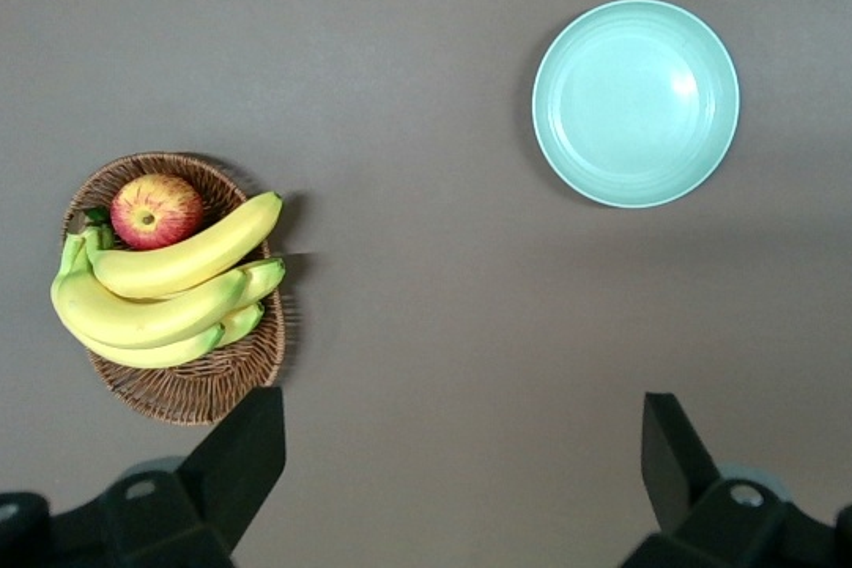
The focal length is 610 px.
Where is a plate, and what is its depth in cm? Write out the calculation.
Pixel: (635, 92)
Endpoints: (533, 103), (739, 103)
Apparent size = 739 - 533 = 206 px
True size ≈ 19.9 cm
Depth = focal length * true size / apparent size = 610 * 19.9 / 206 = 58.9 cm
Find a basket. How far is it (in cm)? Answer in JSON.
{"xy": [194, 394], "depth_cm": 63.2}
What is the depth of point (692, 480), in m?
0.114
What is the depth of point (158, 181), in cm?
56.0
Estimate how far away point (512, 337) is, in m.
0.639
